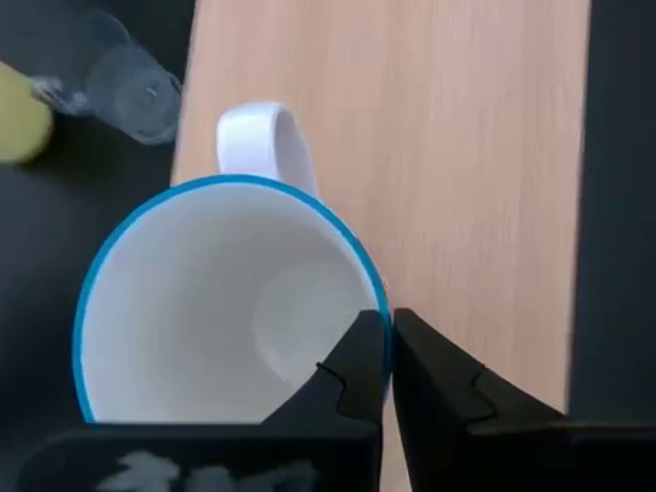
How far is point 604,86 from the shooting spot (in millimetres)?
349

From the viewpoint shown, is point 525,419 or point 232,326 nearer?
point 525,419

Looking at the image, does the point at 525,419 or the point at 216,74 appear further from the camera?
the point at 216,74

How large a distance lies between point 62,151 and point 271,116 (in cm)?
38.1

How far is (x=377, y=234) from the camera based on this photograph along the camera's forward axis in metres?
0.223

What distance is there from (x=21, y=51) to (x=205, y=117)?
32.9 cm

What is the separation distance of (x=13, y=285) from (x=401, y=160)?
0.388 metres

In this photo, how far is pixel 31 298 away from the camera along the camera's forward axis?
1.366 feet

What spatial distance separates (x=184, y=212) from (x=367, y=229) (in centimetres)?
12.0

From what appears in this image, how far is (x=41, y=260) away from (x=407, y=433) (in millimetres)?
434

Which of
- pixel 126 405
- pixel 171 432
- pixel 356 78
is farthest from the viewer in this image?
pixel 356 78

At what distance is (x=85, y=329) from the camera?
115 millimetres

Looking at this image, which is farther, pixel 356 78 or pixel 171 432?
pixel 356 78

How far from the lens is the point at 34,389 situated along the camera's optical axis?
405mm

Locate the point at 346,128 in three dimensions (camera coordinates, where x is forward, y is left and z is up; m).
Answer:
(0.233, -0.010, 0.060)

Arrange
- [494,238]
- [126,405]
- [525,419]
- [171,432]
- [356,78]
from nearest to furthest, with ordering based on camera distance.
1. [171,432]
2. [525,419]
3. [126,405]
4. [494,238]
5. [356,78]

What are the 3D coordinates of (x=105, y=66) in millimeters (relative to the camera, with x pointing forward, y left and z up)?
(346, 168, 135)

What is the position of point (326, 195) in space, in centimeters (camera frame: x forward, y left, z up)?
(23.1, 0.0, 2.6)

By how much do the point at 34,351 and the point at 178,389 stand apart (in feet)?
1.171

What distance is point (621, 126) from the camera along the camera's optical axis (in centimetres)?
34.3

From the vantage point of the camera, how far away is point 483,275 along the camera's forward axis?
0.210 metres

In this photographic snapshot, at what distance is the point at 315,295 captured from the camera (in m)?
0.152

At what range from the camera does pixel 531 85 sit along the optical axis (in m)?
0.214
